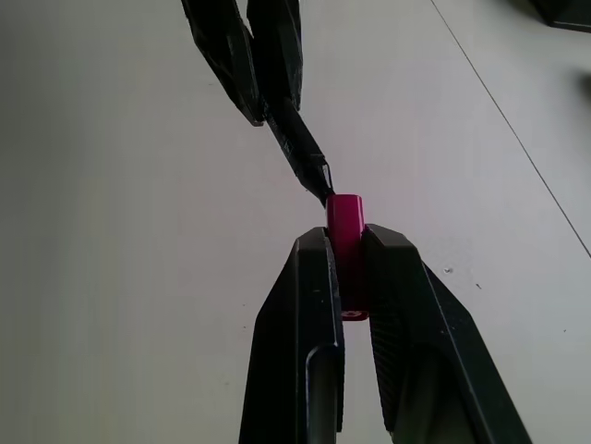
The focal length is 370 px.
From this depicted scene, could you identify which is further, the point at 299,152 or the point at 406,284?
the point at 299,152

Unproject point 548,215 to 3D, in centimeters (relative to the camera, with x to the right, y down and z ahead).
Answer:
(19.4, -0.4, 27.1)

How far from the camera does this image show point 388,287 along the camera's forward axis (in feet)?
0.226

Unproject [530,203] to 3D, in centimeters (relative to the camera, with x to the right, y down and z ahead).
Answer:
(18.2, -1.3, 27.3)

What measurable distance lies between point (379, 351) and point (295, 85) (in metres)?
0.097

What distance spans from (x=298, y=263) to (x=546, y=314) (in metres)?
0.221

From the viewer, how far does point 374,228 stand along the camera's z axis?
9.3cm

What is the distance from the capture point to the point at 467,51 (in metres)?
0.359

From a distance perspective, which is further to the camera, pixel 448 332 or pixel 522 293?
pixel 522 293

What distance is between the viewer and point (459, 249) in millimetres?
236

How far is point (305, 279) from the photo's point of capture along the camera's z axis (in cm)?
7.1

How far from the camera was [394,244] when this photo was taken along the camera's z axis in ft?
0.257

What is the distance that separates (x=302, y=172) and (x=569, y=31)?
0.503 meters

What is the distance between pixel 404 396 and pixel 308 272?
2.8 centimetres

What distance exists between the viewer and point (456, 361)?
2.28 inches

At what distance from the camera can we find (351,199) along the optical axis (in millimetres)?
100

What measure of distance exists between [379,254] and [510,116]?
31.1 centimetres

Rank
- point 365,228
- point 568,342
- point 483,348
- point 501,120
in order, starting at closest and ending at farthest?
point 483,348 → point 365,228 → point 568,342 → point 501,120

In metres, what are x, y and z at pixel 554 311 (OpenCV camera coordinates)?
(0.166, 0.056, 0.226)

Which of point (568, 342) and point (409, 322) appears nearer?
point (409, 322)

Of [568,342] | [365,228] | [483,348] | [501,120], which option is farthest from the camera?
[501,120]

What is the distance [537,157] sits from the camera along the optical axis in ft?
0.968

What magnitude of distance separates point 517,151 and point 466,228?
0.366ft
